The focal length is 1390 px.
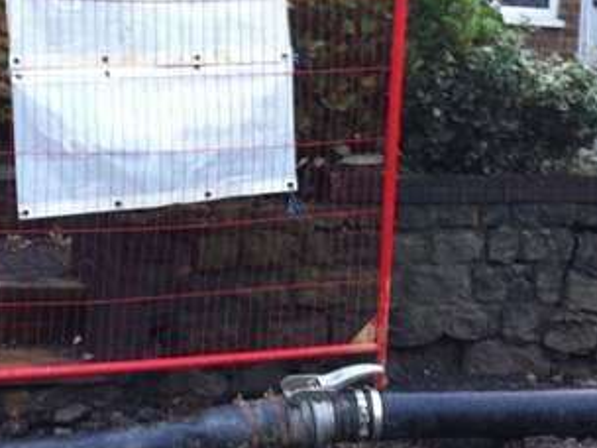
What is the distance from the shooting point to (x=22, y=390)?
509cm

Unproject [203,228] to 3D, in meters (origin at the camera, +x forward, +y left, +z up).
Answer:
(5.15, 0.35, -0.02)

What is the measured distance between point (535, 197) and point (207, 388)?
1.71 metres

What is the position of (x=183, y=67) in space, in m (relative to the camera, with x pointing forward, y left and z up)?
(4.76, 0.39, 0.54)

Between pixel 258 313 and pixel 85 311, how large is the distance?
658mm

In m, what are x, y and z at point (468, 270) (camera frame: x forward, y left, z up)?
(6.02, -0.72, -0.19)

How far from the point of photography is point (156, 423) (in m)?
4.74

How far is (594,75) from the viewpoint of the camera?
20.9 feet

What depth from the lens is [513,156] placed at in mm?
6213

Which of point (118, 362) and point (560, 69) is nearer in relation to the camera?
point (118, 362)

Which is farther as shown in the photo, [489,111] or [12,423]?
[489,111]

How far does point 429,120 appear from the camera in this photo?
6.03 metres

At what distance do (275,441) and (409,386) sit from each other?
1.30m

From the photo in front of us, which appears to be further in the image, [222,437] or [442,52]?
[442,52]

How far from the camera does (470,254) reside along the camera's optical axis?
6017 millimetres

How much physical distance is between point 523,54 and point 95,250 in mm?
2265

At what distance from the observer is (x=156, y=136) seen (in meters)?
4.76

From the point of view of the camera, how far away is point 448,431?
4.86 m

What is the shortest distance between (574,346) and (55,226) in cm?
256

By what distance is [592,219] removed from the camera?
20.5ft

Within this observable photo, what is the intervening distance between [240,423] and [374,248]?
1097 millimetres
